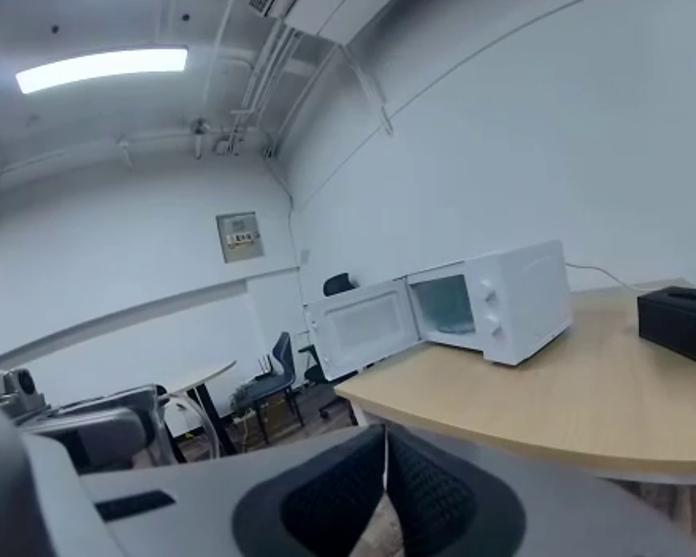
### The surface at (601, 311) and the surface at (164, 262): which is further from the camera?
surface at (164, 262)

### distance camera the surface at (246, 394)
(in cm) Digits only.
223.8

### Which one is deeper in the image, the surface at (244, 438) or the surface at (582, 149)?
surface at (244, 438)

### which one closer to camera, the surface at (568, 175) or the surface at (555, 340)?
surface at (555, 340)

